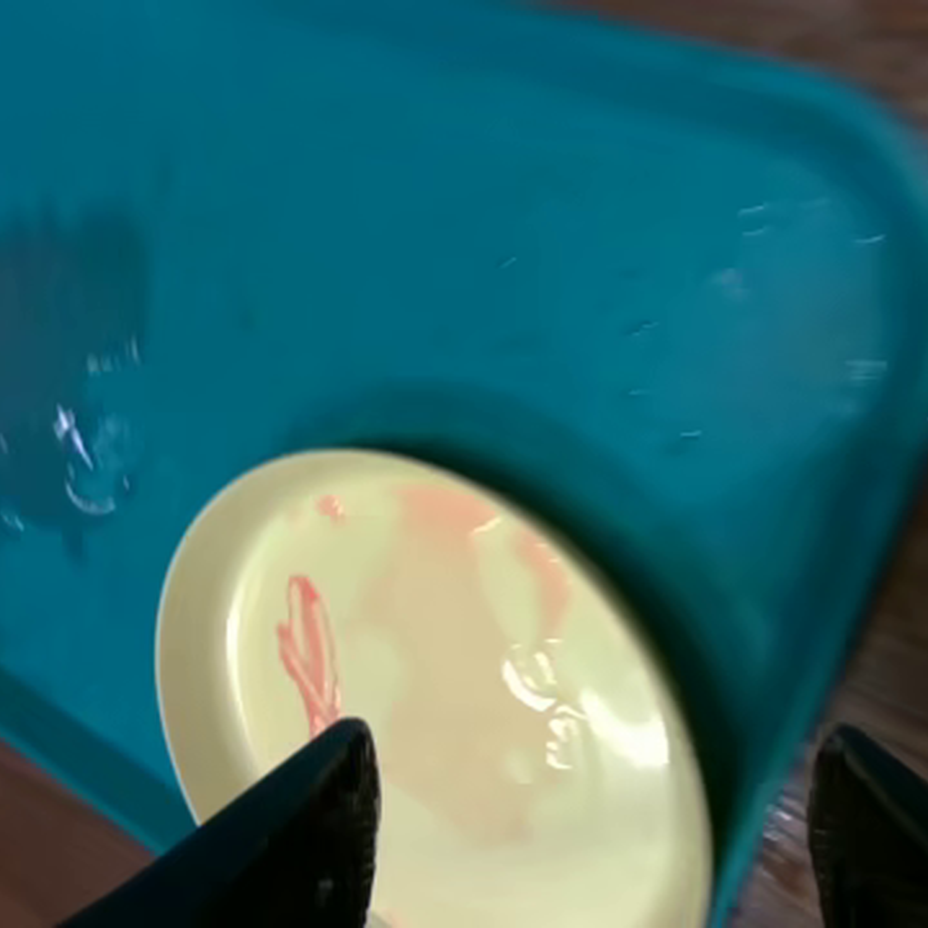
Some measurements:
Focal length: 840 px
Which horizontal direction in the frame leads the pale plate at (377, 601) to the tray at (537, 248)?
Right

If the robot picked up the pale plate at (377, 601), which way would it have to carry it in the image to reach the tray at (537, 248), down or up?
Up

